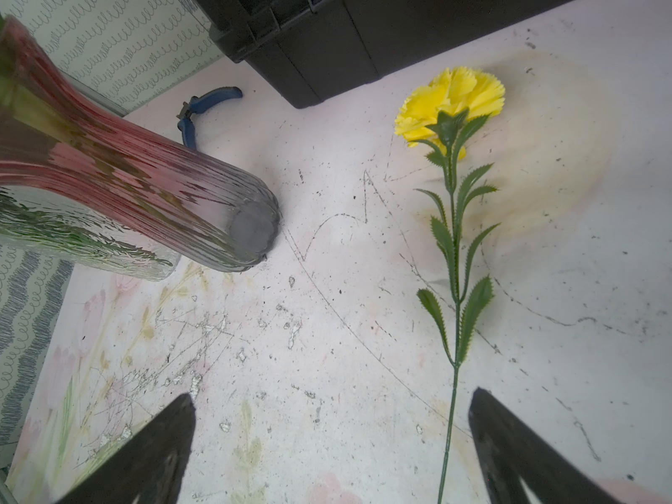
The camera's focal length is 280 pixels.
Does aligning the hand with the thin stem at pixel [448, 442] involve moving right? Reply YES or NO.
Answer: YES
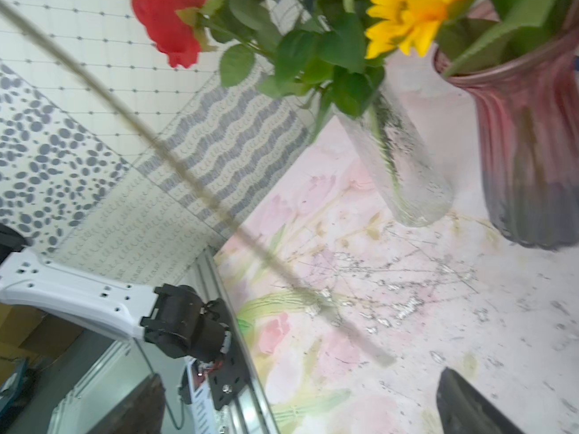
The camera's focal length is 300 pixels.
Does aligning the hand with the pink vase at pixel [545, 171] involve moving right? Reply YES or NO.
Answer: YES
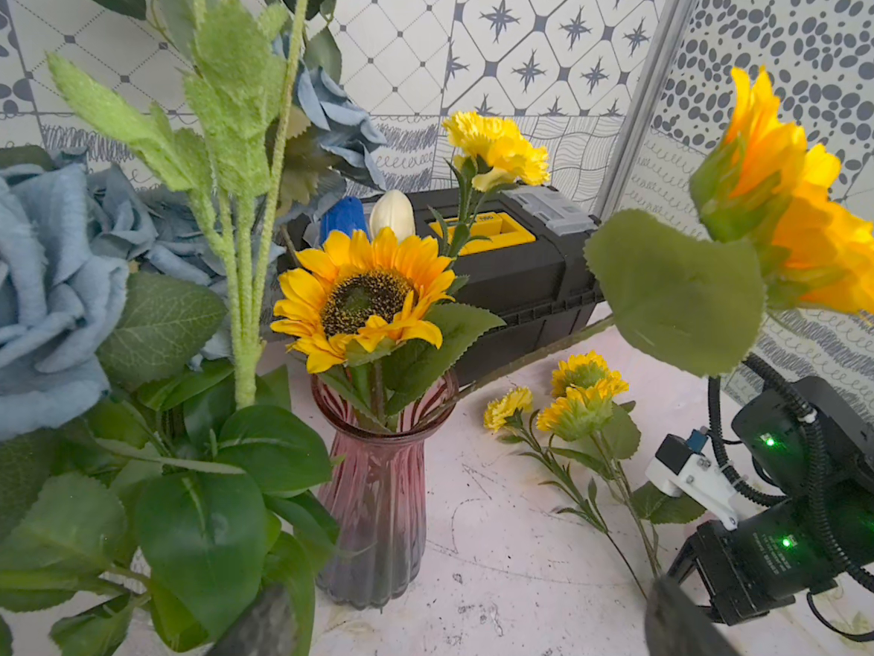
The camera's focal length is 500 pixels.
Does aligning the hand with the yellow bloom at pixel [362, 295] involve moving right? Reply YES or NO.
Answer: NO
